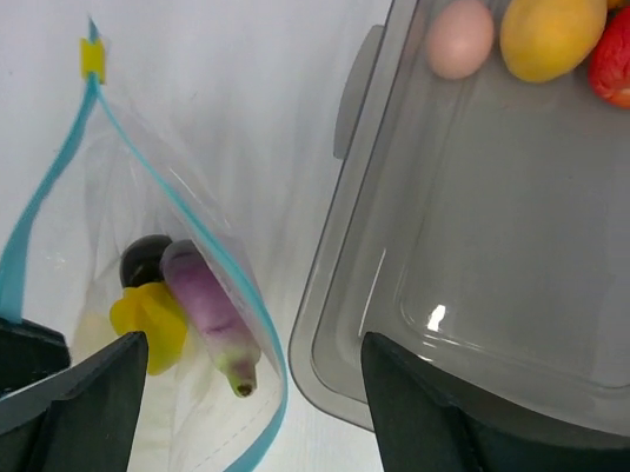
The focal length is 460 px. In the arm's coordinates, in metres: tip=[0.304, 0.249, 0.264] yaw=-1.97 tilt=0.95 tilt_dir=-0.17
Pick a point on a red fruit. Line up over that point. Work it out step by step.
Red fruit: pixel (610, 61)
Where the gripper would land: (346, 317)
Offset right in the image ≈ 0.178 m
Offset up in the image ≈ 0.167 m
Image right, in the arm's axes = (cos(yaw), sin(yaw)) = (cos(-1.97), sin(-1.97)) = (-0.389, -0.921)
Image up, in the arm's axes = (-sin(yaw), cos(yaw)) = (0.921, -0.389)
Move = offset right * image right + offset up * image up = 0.178 * (-0.389, -0.921) + 0.167 * (0.921, -0.389) = (0.085, -0.229) m
Goal = tip + move = (0.304, 0.249) + (0.085, -0.229) = (0.389, 0.020) m
Distance to move = sqrt(0.085^2 + (-0.229)^2) = 0.244 m
Lined up to begin with (within 0.02 m)? 0.244 >= 0.02, so no
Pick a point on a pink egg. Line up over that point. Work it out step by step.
Pink egg: pixel (461, 34)
Where the gripper would land: (346, 317)
Offset right in the image ≈ 0.089 m
Offset up in the image ≈ 0.203 m
Image right, in the arm's axes = (cos(yaw), sin(yaw)) = (cos(-1.97), sin(-1.97)) = (-0.389, -0.921)
Image up, in the arm's axes = (-sin(yaw), cos(yaw)) = (0.921, -0.389)
Move = offset right * image right + offset up * image up = 0.089 * (-0.389, -0.921) + 0.203 * (0.921, -0.389) = (0.152, -0.161) m
Goal = tip + move = (0.304, 0.249) + (0.152, -0.161) = (0.456, 0.088) m
Distance to move = sqrt(0.152^2 + (-0.161)^2) = 0.221 m
Lined up to begin with (within 0.02 m)? 0.221 >= 0.02, so no
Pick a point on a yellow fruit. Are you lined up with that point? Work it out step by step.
Yellow fruit: pixel (550, 32)
Where the gripper would land: (346, 317)
Offset right in the image ≈ 0.141 m
Offset up in the image ≈ 0.188 m
Image right, in the arm's axes = (cos(yaw), sin(yaw)) = (cos(-1.97), sin(-1.97)) = (-0.389, -0.921)
Image up, in the arm's axes = (-sin(yaw), cos(yaw)) = (0.921, -0.389)
Move = offset right * image right + offset up * image up = 0.141 * (-0.389, -0.921) + 0.188 * (0.921, -0.389) = (0.118, -0.203) m
Goal = tip + move = (0.304, 0.249) + (0.118, -0.203) = (0.422, 0.046) m
Distance to move = sqrt(0.118^2 + (-0.203)^2) = 0.235 m
Lined up (within 0.02 m)? 0.235 >= 0.02, so no
